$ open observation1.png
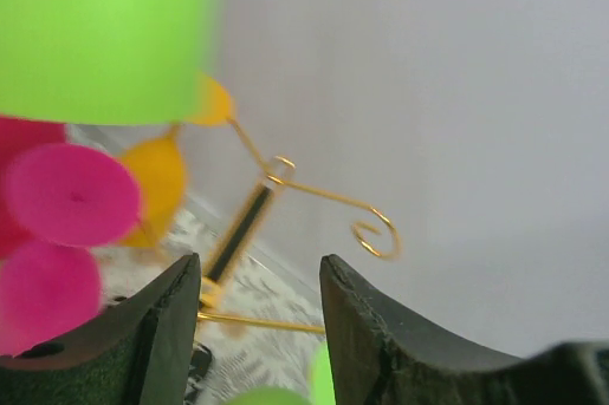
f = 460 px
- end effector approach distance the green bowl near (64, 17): 0.019 m
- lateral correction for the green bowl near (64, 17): left 0.045 m
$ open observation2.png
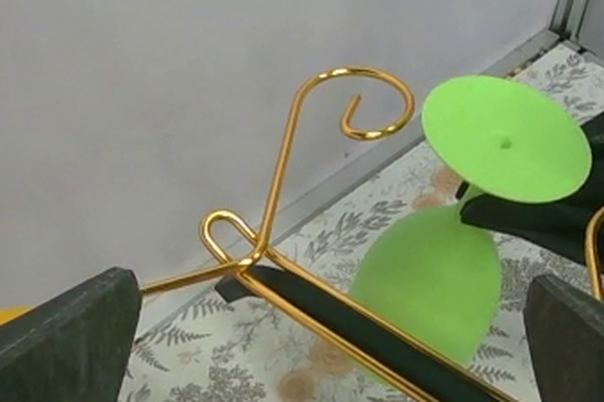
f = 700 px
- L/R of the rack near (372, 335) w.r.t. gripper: right
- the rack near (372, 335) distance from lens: 0.242 m
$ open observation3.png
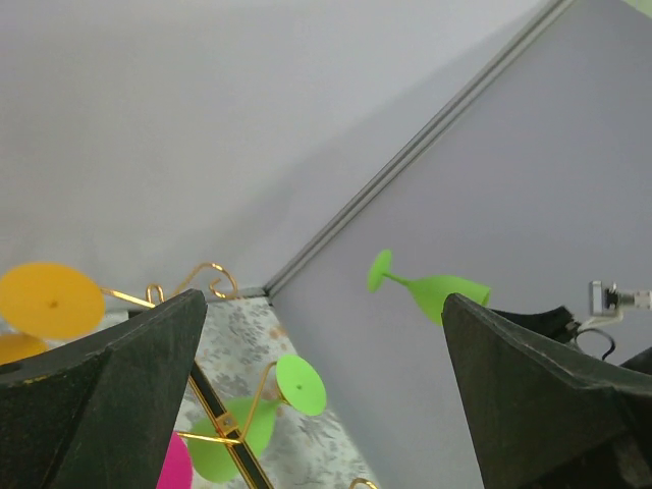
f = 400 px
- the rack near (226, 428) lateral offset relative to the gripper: left 0.086 m
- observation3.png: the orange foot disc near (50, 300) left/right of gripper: left
